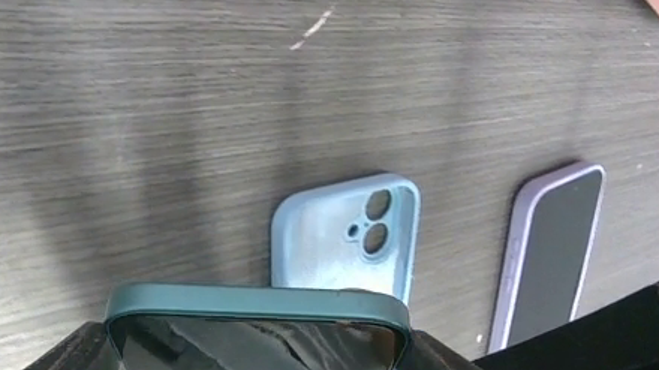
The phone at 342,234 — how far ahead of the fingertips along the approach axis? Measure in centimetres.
9.7 centimetres
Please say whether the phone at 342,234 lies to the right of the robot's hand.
yes
